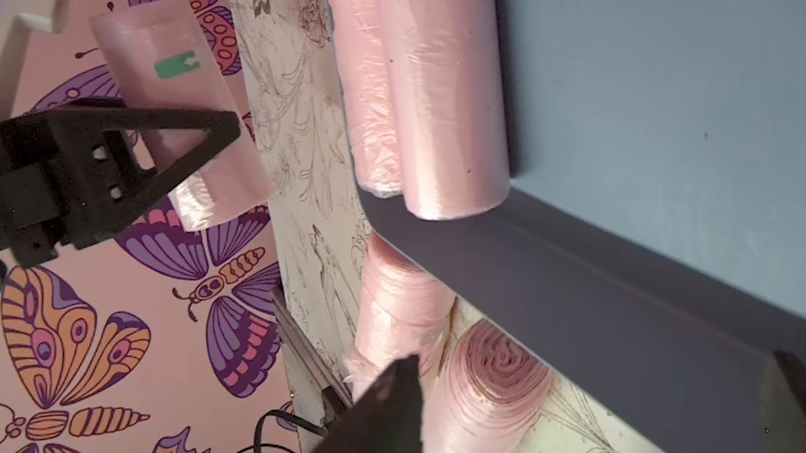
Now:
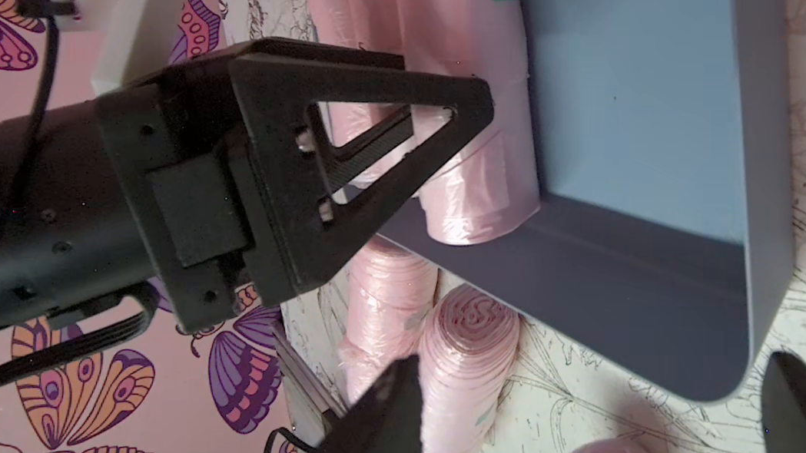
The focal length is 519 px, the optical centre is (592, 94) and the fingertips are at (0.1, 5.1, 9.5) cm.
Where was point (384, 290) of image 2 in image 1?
[400, 307]
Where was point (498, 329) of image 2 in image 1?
[531, 373]
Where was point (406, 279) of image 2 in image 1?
[421, 297]
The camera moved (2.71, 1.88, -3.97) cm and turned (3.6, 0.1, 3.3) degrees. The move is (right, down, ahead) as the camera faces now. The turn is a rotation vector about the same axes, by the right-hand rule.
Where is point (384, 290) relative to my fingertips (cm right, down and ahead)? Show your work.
Match in image 1: (400, 307)
Lens distortion: small
Corrected for the turn = (400, 307) rotated by (-3.6, -0.1, -3.3) degrees = (407, 358)
Shift in y = 358 - 290 = 68 px
Pixels from centre = 358 - 94 = 264 px
Depth = (focal length * move down - pixels from centre * move ahead) / shift = (519 * 1.88 - 264 * (-3.97)) / 68 = (975.72 - (-1048.08)) / 68 = 2023.8 / 68 = 29.8 cm
Right of the camera ~ -12.0 cm
Down from the camera ~ 10.6 cm
From the fingertips = (right, down, depth) - fingertips = (-12.0, 10.6, 29.8) - (0.1, 5.1, 9.5) = (-12.1, 5.5, 20.3) cm
Is that point where the fingertips would close? no
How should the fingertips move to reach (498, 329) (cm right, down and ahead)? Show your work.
Match in image 1: (531, 373)
Lens distortion: small
Corrected for the turn = (531, 373) rotated by (-3.6, -0.1, -3.3) degrees = (546, 420)
Shift in y = 420 - 329 = 91 px
Pixels from centre = 420 - 94 = 326 px
Depth = (focal length * move down - pixels from centre * move ahead) / shift = (519 * 1.88 - 326 * (-3.97)) / 91 = (975.72 - (-1294.22)) / 91 = 2269.94 / 91 = 24.9 cm
Right of the camera ~ -4.5 cm
Down from the camera ~ 10.5 cm
From the fingertips = (right, down, depth) - fingertips = (-4.5, 10.5, 24.9) - (0.1, 5.1, 9.5) = (-4.6, 5.4, 15.4) cm
Is that point where the fingertips would close? no
